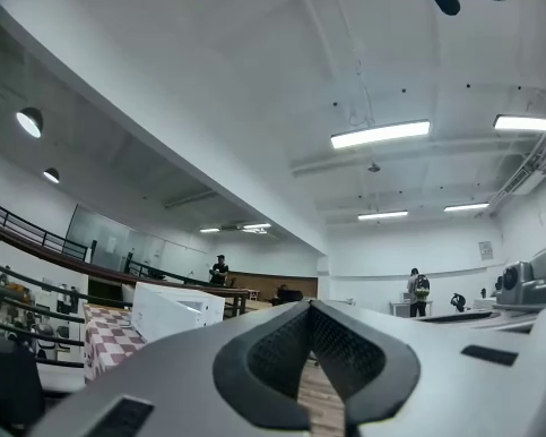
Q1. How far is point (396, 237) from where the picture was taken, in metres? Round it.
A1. Close to 4.3 m.

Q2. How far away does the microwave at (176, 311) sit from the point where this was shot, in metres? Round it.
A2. Around 0.6 m.

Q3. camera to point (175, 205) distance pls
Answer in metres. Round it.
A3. That's 5.7 m.

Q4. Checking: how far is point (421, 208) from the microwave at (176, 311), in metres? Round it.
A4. Approximately 5.7 m.

